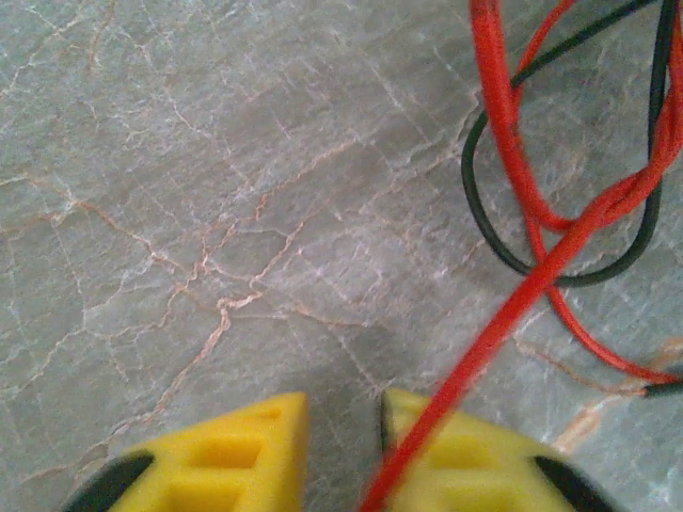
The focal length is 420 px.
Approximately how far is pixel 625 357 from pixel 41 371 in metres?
0.18

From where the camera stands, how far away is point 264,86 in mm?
144

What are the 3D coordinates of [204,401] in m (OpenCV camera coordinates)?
(-0.040, 0.044, 0.126)

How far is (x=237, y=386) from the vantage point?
126mm

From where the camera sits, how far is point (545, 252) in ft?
0.41

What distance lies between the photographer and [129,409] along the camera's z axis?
0.13 metres

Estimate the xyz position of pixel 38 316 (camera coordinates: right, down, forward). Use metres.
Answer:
(-0.097, 0.019, 0.135)

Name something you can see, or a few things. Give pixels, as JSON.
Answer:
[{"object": "off-centre red cable", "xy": [537, 281]}]

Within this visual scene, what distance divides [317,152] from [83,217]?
0.268ft

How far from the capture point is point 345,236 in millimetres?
132

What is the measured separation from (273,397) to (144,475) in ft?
0.21

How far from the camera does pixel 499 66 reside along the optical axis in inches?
5.29

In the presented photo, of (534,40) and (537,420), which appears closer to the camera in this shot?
(537,420)

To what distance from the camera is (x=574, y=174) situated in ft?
0.42

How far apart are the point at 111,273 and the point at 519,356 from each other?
0.13 m

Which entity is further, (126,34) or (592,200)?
(126,34)

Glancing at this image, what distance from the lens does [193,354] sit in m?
0.13
